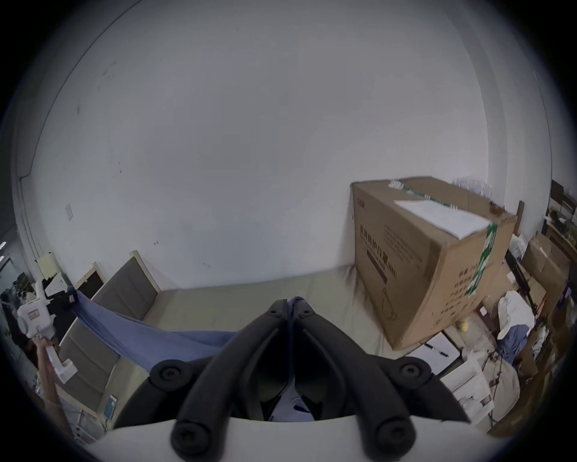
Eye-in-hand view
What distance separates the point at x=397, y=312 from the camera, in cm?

It's roughly 47.9 centimetres from the lens.

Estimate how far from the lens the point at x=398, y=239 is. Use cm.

Approximately 44.9 centimetres.

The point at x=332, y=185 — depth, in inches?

I'd say 31.2 inches.

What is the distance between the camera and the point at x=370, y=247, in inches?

About 27.9 inches.

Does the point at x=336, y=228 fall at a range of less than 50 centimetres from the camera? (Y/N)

N.

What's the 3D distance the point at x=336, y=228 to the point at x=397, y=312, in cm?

I'd say 52.7 centimetres.

